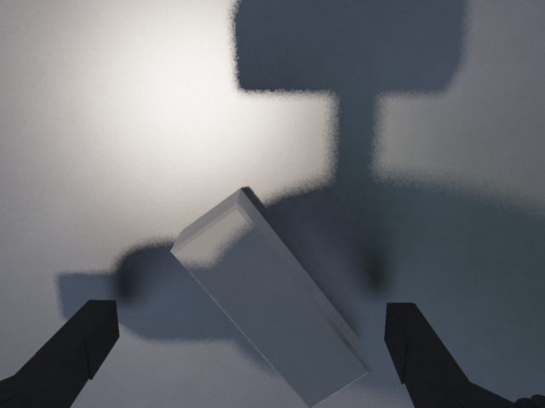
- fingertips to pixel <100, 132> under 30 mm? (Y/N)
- N
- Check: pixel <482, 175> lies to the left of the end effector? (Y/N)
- N
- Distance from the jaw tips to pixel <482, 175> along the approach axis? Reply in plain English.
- The along-axis distance from the fingertips to pixel <482, 175> works out to 15 mm.
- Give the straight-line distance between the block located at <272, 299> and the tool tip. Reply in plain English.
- From the end effector fingertips to the block located at <272, 299> it is 14 mm.
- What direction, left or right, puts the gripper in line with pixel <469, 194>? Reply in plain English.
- To center on pixel <469, 194>, the arm must translate right.
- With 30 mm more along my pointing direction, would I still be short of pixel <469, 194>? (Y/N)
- N
